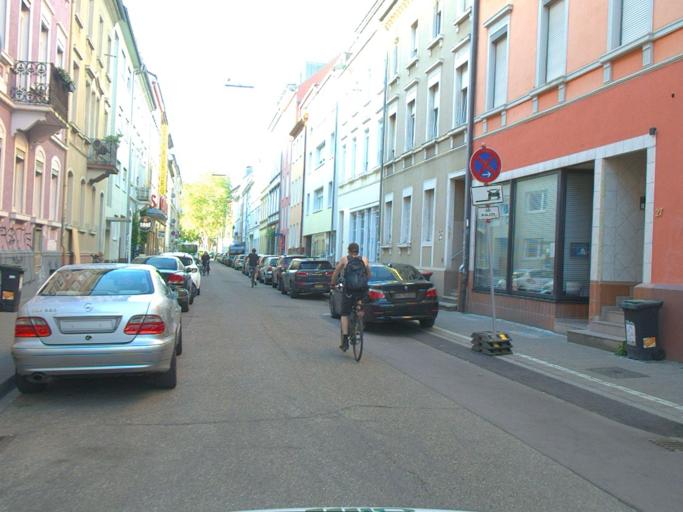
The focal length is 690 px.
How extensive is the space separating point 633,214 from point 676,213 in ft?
7.01

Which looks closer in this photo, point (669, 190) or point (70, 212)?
point (669, 190)

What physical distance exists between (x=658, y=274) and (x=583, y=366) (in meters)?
2.34

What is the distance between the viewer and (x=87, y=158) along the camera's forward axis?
25.9 m

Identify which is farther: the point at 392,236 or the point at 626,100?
the point at 392,236

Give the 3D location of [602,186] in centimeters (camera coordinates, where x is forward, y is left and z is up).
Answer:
(1338, -502, 127)

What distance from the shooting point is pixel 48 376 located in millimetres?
6550

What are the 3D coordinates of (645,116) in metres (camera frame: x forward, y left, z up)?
(12.16, -5.31, 2.32)

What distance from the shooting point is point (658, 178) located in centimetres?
1177

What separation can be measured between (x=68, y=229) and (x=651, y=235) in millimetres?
17830

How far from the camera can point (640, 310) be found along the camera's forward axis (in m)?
11.1

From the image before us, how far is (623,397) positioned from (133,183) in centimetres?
4012

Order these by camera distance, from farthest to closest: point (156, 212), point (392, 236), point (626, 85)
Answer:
point (156, 212)
point (392, 236)
point (626, 85)

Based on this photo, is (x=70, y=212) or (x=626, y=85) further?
(x=70, y=212)

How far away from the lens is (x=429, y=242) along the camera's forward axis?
23075mm

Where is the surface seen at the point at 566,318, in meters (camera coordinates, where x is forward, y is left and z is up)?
(14.91, -4.83, -1.27)

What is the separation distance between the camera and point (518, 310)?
54.6ft

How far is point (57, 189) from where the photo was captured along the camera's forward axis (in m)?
21.2

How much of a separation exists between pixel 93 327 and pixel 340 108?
108 feet

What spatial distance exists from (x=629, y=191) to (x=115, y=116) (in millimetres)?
27312

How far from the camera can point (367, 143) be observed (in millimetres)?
33145

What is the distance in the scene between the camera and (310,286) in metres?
25.6

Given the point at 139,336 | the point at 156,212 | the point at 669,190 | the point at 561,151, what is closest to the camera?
the point at 139,336
